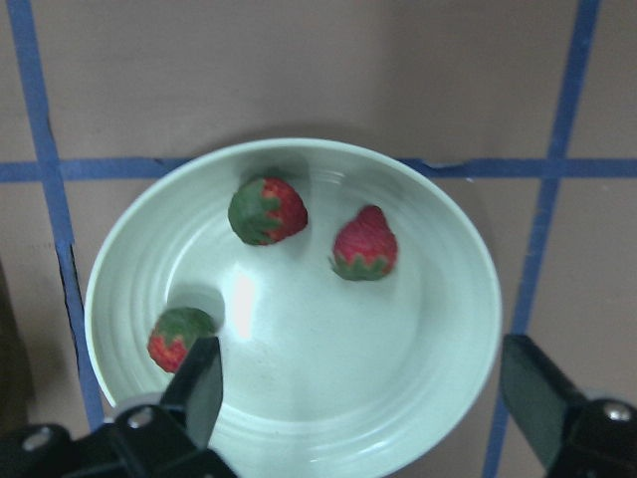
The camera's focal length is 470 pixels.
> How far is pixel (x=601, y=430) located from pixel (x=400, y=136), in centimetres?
14.7 cm
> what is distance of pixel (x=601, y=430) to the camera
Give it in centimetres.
9.4 cm
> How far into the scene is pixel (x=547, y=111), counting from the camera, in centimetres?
21.1 cm
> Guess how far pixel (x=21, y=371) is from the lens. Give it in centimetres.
24.5 cm
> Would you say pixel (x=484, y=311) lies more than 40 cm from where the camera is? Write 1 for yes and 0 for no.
0
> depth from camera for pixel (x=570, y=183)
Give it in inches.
8.8 in
